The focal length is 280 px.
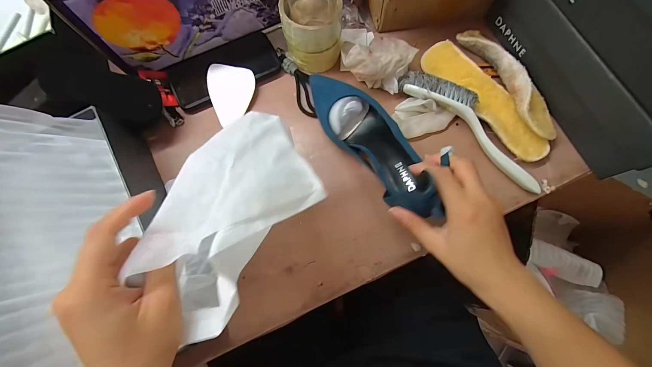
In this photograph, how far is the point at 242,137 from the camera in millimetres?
210

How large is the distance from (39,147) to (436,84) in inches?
18.40

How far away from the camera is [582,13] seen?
0.330 metres

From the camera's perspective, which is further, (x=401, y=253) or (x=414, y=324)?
(x=414, y=324)

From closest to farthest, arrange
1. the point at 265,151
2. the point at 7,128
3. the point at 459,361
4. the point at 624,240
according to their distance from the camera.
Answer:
the point at 265,151, the point at 7,128, the point at 459,361, the point at 624,240

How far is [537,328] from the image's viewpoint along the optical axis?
0.783ft

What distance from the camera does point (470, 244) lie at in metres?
0.248

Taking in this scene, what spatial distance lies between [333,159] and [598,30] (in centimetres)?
34.0

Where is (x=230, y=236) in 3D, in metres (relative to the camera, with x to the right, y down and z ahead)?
(-0.062, 0.034, 0.183)

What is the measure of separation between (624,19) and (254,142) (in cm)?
39.9

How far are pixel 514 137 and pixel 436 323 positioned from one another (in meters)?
0.289

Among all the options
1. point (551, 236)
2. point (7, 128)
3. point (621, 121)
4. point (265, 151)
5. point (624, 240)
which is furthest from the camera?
point (551, 236)

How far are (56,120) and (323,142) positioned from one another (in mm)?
325

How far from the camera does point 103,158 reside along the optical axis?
0.340m

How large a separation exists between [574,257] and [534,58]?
2.026 ft

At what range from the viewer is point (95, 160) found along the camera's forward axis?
1.093 feet

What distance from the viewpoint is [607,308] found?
0.724 metres

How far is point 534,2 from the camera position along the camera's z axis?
376 mm

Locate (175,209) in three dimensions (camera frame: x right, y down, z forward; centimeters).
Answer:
(-10.5, 1.8, 19.9)

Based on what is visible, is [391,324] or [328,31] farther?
[391,324]

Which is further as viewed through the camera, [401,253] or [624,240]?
[624,240]

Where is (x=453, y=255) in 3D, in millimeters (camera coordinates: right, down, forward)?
(116, 66, 258)

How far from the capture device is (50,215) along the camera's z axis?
0.286 meters
